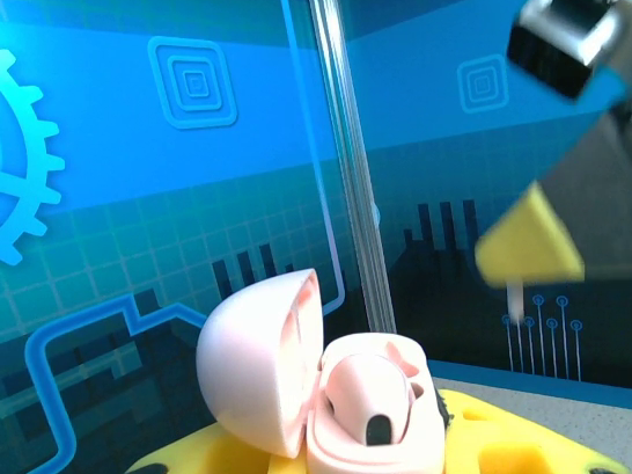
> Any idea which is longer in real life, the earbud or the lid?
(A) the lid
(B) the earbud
(A)
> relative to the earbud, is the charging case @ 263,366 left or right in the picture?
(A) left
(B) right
(A)
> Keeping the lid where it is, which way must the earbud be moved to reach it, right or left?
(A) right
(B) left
(B)
